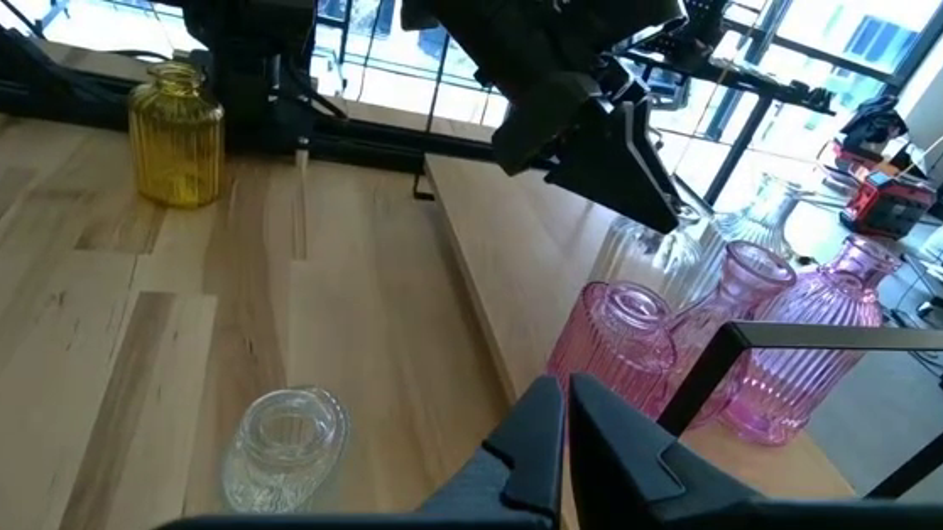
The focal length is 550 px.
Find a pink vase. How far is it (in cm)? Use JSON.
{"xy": [615, 346], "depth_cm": 25.7}
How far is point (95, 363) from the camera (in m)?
0.292
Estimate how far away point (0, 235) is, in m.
0.343
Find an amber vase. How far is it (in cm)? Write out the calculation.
Location: (176, 118)
Edges: (173, 61), (178, 206)
Size in pixels = sqrt((178 - 173)^2 + (206 - 61)^2) = 145 px
Actual size ≈ 10.3 cm
Depth = focal length * actual size / size in pixels = 550 * 10.3 / 145 = 39.1 cm
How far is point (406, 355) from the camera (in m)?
0.369
